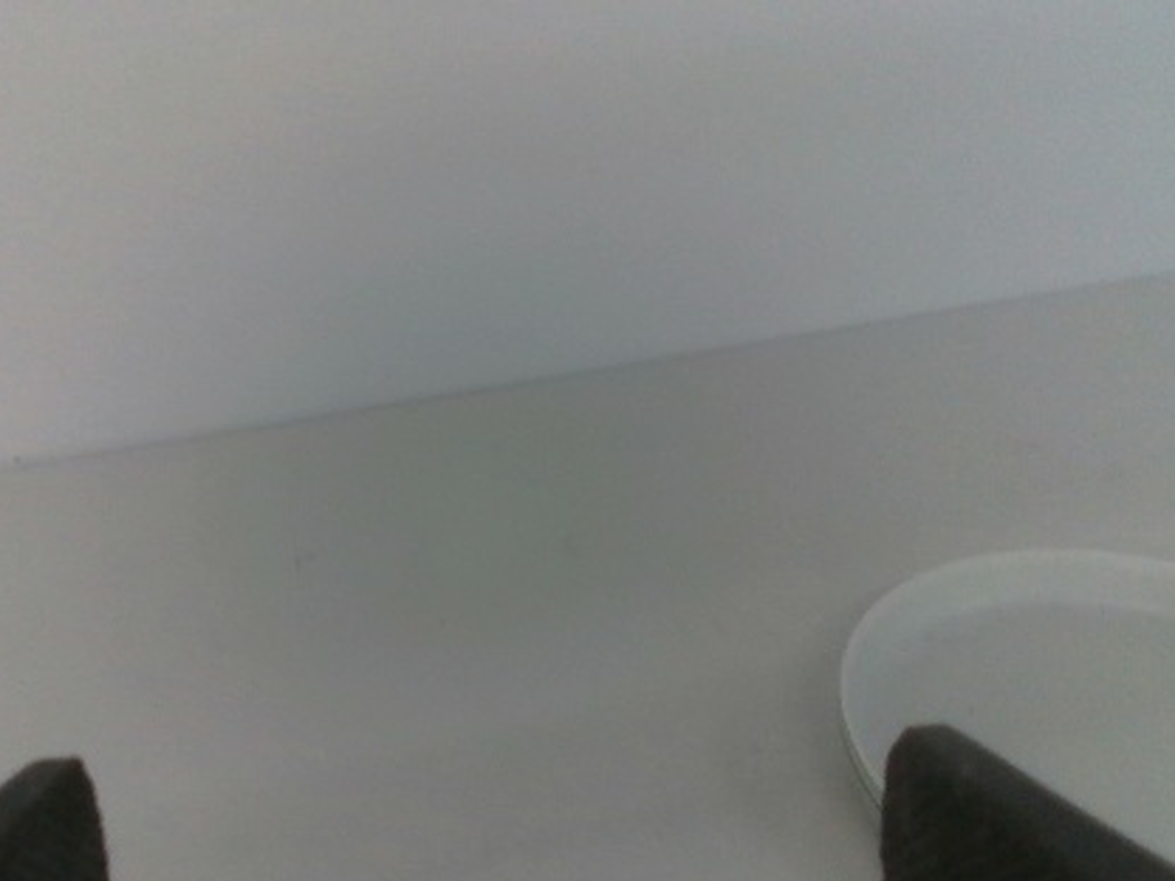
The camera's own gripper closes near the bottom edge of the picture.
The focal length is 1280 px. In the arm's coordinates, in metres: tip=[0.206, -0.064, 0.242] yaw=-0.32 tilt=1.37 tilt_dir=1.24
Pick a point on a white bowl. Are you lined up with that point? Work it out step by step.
White bowl: pixel (1142, 707)
Going straight down, the gripper lands: below the picture
Offset right in the picture ≈ 0.246 m
Offset up in the picture ≈ 0.270 m
Picture right, in the arm's axes = (cos(yaw), sin(yaw)) = (cos(-0.32), sin(-0.32)) = (0.949, -0.315)
Picture up, in the arm's axes = (-sin(yaw), cos(yaw)) = (0.315, 0.949)
Move = offset right · picture right + offset up · picture up = 0.246 · (0.949, -0.315) + 0.270 · (0.315, 0.949) = (0.319, 0.179) m
New position = tip + move = (0.206, -0.064) + (0.319, 0.179) = (0.525, 0.115) m
Length of the move = √(0.319² + 0.179²) = 0.366 m
Lined up (within 0.02 m)? 0.366 ≥ 0.02, so no
